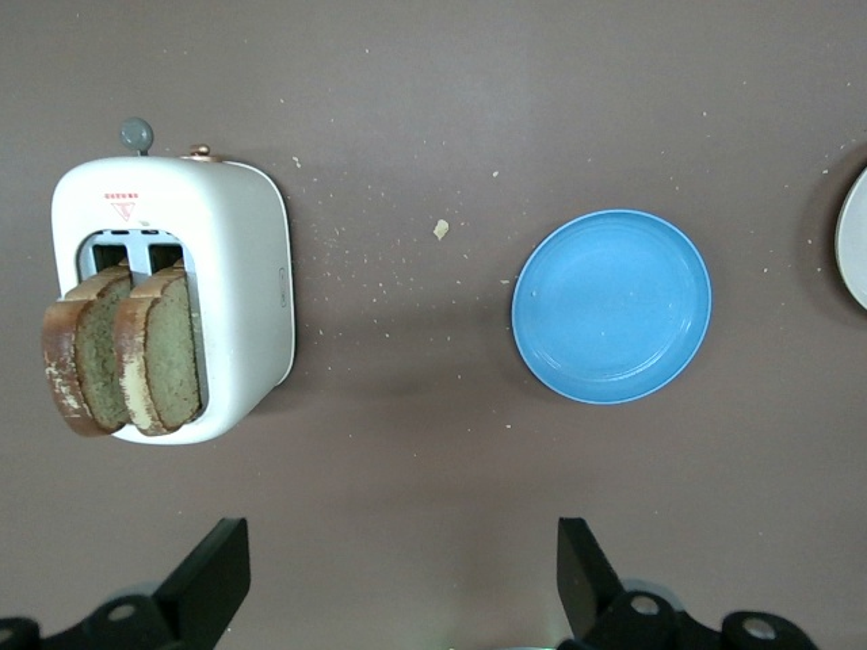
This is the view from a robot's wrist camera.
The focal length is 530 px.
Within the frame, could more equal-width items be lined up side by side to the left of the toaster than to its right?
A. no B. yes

A

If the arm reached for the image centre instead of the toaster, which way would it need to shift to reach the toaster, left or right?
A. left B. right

A

